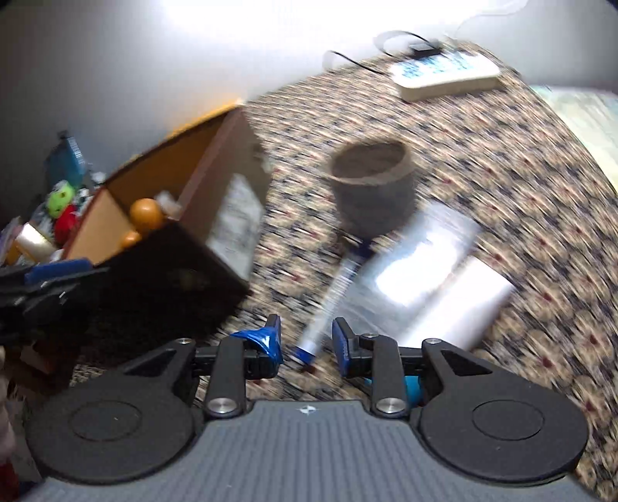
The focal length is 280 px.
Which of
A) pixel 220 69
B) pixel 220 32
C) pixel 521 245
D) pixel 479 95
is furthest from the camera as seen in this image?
pixel 220 69

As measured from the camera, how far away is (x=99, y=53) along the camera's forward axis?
48.8 cm

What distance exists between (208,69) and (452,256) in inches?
26.91

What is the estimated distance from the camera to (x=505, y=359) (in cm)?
15.6

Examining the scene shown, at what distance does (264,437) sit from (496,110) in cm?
42.4

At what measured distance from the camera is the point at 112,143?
73.6 cm

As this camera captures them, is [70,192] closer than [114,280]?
No

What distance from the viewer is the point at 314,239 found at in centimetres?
29.0

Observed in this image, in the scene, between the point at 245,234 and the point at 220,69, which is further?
the point at 220,69

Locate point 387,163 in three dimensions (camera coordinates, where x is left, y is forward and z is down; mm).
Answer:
(-77, 265, -86)

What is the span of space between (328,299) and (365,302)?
0.034 meters

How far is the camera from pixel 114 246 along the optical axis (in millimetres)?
436

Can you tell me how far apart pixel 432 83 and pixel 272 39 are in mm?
394

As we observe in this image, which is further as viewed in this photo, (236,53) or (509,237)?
(236,53)

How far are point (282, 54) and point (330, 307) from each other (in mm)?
590

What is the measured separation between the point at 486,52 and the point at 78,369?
3.084 feet

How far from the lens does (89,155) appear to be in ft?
2.495

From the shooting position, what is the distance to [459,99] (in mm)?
332

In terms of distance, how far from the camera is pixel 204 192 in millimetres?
233

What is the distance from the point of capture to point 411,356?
0.086 metres

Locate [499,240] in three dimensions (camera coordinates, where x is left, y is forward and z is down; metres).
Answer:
(-0.161, 0.205, -0.009)

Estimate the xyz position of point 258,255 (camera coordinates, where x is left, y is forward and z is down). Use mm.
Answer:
(54, 308, 4)

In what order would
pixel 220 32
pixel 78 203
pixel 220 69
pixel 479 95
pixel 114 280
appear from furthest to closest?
pixel 78 203, pixel 220 69, pixel 220 32, pixel 479 95, pixel 114 280
